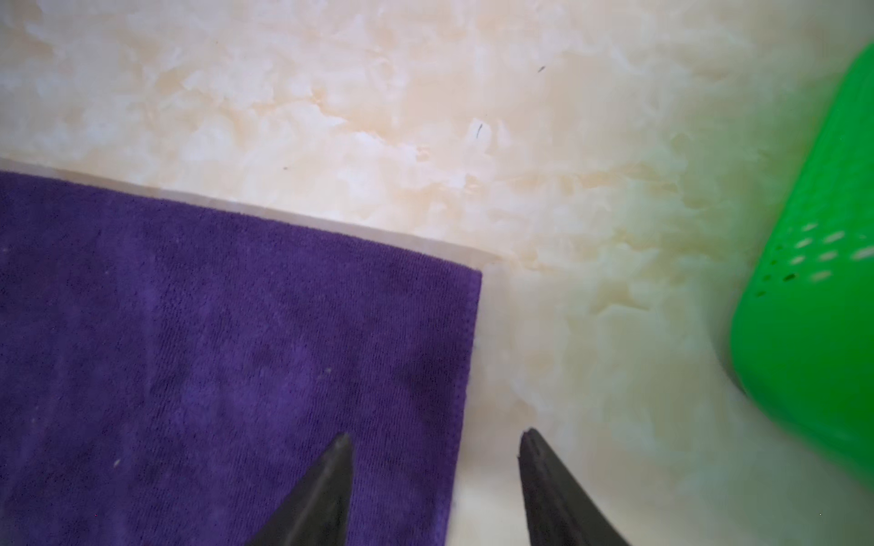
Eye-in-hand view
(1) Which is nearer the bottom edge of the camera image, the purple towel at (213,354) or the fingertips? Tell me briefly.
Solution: The fingertips are closer to the bottom edge than the purple towel at (213,354).
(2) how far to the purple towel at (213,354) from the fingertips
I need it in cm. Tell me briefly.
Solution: Around 10.9 centimeters, I'd say.
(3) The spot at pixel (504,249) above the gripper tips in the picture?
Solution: Yes.
